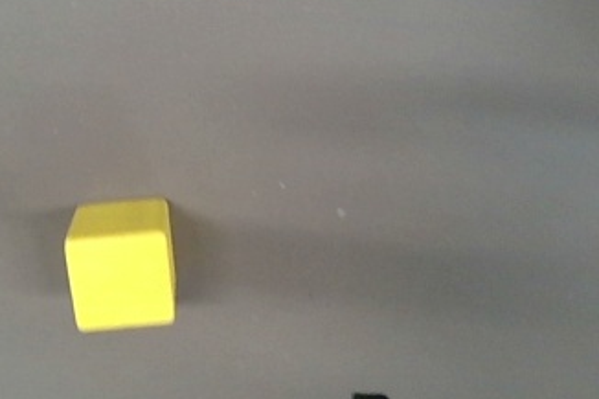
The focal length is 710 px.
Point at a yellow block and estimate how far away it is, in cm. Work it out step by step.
Position in the image: (120, 254)
Opposite edges: (114, 202), (126, 328)
Span in pixels = √((126 − 114)² + (328 − 202)²) = 127 px
True span ≈ 6.6 cm
Distance = focal length × true span / span in pixels = 710 × 6.6 / 127 = 36.9 cm
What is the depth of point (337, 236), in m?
0.395
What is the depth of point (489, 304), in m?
0.408
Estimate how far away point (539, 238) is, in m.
0.395
